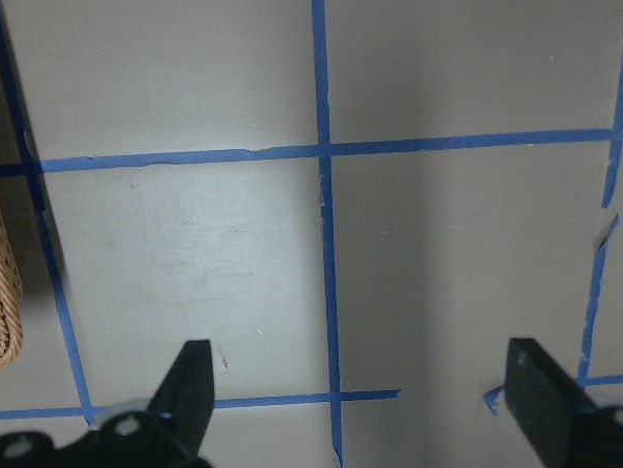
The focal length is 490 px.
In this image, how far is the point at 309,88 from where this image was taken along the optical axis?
37.6cm

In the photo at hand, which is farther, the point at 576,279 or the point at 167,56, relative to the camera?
the point at 576,279

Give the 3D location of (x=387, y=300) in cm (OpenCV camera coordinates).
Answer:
(6.8, 5.9, 43.5)

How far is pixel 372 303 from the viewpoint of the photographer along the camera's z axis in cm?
43.6

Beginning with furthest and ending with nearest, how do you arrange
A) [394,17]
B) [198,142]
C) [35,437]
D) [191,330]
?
1. [191,330]
2. [198,142]
3. [394,17]
4. [35,437]

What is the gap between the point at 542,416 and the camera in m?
0.119

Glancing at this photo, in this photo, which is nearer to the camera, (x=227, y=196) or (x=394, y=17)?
(x=394, y=17)

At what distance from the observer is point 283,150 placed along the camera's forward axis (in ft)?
1.284

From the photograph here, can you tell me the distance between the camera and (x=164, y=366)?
1.498ft

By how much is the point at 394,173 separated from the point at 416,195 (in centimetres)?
2.7

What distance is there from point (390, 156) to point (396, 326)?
0.155 m

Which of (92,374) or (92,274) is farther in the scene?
(92,374)

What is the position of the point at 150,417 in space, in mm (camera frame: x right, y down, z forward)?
(-34, 39, 105)

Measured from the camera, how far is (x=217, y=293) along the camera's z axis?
0.432 meters

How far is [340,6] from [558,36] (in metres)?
0.166

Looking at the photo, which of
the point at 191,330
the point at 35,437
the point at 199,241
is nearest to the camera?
the point at 35,437

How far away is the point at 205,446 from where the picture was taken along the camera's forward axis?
48.7cm

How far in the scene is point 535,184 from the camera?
40.1cm

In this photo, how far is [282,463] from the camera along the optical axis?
19.46 inches

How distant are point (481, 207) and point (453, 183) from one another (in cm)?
3.3

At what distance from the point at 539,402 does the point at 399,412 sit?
1.243 ft

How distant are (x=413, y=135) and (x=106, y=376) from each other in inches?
13.77

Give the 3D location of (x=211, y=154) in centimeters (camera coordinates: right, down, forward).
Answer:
(-8.0, -6.3, 39.2)
